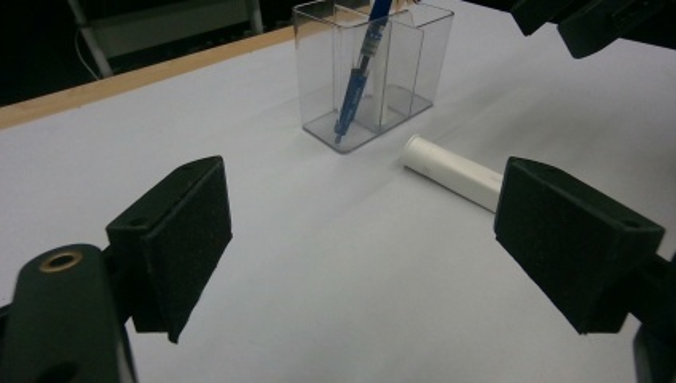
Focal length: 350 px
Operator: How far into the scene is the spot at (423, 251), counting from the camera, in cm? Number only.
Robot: 21.9
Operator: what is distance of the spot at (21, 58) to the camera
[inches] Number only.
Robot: 52.7
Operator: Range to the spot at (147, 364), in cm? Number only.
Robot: 16.9
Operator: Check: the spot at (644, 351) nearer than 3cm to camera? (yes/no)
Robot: no
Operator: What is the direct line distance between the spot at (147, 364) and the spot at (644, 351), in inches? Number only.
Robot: 7.6
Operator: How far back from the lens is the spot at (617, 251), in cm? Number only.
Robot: 6.8
